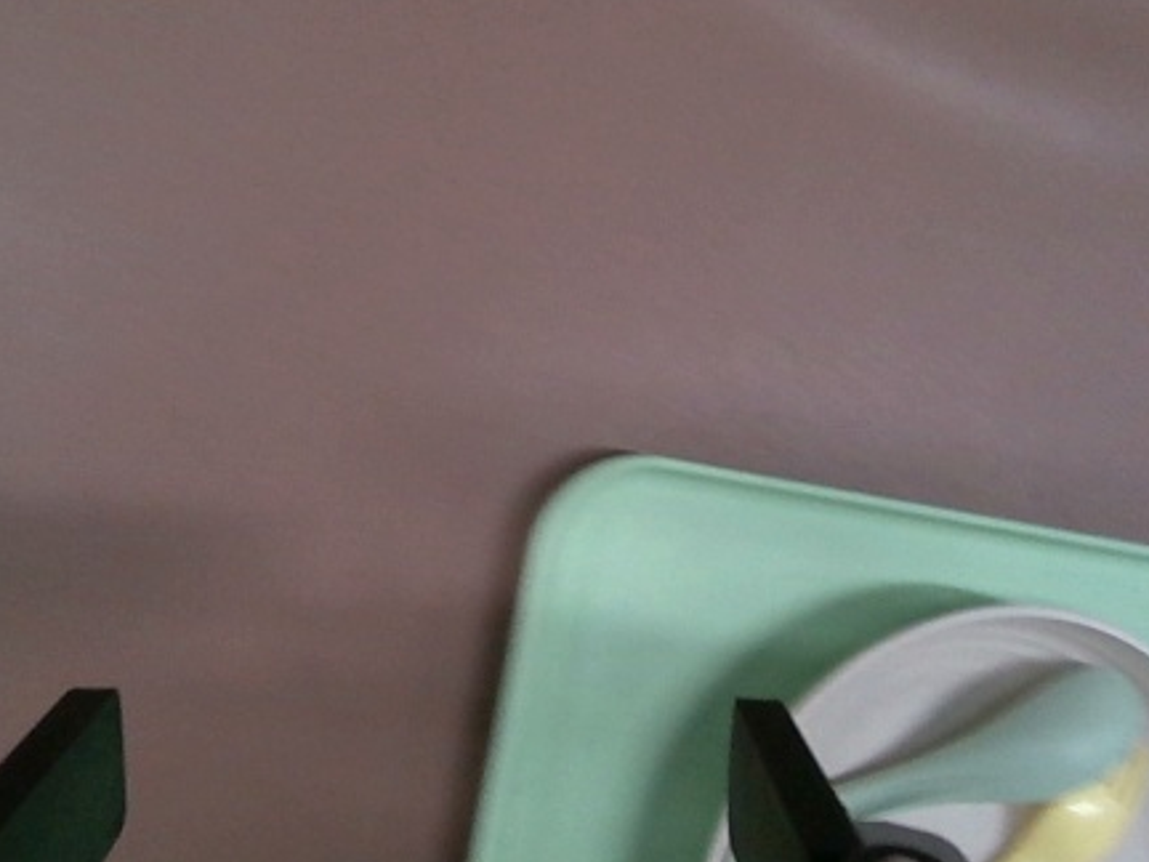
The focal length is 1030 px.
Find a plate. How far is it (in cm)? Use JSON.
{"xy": [937, 674], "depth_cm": 32.6}
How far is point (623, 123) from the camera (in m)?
0.32
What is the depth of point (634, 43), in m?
0.32
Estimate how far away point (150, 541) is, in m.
0.29
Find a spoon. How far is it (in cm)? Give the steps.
Pixel: (1078, 831)
Edges: (1058, 801), (1094, 860)
Span in pixels = √((1094 − 1058)² + (860 − 801)²) = 69 px
True span ≈ 2.3 cm
Distance from the camera = focal length × true span / span in pixels = 1030 × 2.3 / 69 = 34.3 cm
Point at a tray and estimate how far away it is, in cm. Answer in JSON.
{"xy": [687, 586], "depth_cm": 32.2}
